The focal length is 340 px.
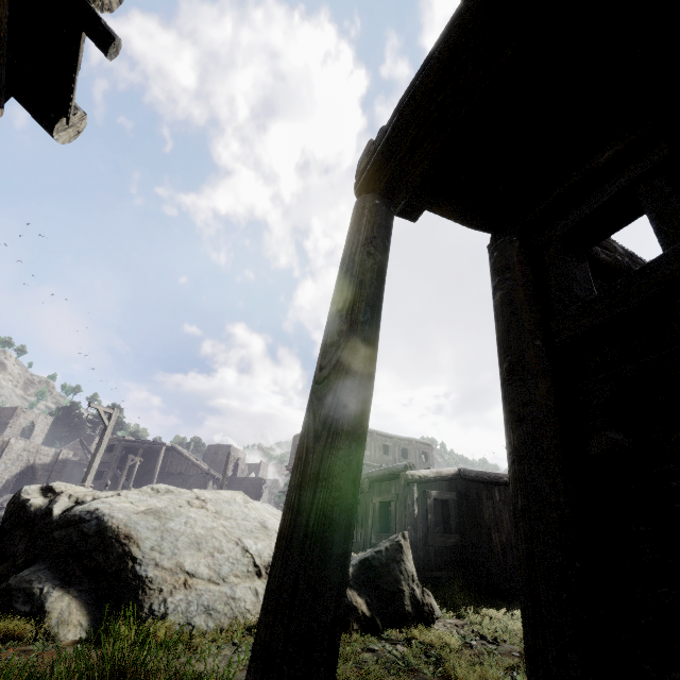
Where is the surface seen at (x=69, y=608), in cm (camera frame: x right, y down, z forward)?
(-367, 364, 462)

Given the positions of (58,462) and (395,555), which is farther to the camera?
(58,462)

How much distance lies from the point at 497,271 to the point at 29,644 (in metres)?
7.23

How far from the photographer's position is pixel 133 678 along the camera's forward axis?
2422 mm

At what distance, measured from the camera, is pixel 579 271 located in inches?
139

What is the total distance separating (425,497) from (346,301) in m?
9.87

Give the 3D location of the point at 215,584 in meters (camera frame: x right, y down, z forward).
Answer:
(-2.07, 4.06, 5.64)

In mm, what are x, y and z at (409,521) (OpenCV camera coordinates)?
(2056, 5353, 10047)

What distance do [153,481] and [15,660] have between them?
38.7m

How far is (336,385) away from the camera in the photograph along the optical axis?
2.34 meters

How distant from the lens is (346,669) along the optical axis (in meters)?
3.88

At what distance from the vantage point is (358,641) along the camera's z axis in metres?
4.84

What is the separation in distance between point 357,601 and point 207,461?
5398cm

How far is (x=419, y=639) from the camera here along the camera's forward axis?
5207 mm

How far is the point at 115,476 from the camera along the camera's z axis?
1453 inches

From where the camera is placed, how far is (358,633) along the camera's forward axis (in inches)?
193

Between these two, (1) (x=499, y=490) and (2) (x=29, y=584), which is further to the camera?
(1) (x=499, y=490)

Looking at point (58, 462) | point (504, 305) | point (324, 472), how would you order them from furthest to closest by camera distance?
point (58, 462) → point (504, 305) → point (324, 472)

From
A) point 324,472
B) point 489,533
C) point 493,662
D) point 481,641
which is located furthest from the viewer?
point 489,533

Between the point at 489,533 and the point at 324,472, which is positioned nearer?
the point at 324,472

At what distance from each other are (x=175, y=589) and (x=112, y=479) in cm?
3966

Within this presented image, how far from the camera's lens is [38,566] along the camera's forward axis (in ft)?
16.4

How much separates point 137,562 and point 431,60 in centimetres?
718
